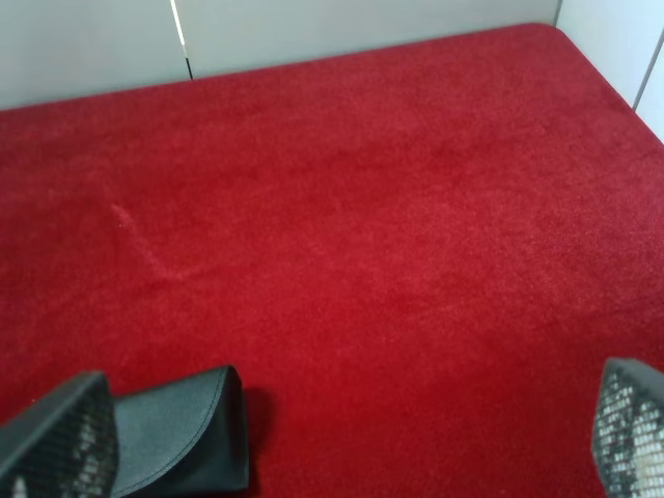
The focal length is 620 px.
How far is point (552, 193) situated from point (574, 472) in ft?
0.750

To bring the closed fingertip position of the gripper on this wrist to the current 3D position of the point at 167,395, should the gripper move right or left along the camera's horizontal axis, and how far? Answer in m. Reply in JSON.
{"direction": "left", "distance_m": 0.095}

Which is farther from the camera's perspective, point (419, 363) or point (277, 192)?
point (277, 192)

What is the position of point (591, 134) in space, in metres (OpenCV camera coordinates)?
(0.226, -0.103, 0.545)

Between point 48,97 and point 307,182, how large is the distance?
0.311m

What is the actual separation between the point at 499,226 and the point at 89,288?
31.6 cm

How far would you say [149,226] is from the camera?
1.695 ft

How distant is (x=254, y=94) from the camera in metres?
0.624

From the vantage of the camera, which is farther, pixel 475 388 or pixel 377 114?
pixel 377 114

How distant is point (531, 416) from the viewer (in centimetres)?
37.7

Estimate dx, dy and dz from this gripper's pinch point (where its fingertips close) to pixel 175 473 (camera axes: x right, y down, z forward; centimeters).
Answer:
(-8.6, 8.6, 21.2)

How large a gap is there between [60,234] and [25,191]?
72mm

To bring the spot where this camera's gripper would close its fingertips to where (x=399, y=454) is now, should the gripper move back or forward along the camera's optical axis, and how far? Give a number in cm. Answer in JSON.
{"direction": "forward", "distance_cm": 24.8}

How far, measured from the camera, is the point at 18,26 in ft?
1.947

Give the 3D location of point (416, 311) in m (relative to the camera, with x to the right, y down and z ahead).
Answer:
(0.060, 0.041, 0.434)

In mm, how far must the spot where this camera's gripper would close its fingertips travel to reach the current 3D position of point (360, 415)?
276

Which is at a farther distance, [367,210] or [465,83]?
[465,83]

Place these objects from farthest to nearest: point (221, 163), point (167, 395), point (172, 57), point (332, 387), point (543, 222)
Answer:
point (172, 57) → point (221, 163) → point (543, 222) → point (332, 387) → point (167, 395)

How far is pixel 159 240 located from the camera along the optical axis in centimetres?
50.5

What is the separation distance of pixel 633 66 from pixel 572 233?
0.197 m

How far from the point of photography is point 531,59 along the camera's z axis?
0.630 m

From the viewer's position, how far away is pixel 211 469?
13.47 inches

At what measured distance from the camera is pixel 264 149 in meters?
0.565

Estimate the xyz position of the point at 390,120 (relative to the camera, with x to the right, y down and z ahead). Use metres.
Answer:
(0.056, -0.122, 0.578)

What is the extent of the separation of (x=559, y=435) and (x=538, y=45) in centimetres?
43.0

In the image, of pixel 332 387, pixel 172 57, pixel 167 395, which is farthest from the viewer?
pixel 172 57

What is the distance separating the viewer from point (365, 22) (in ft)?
2.113
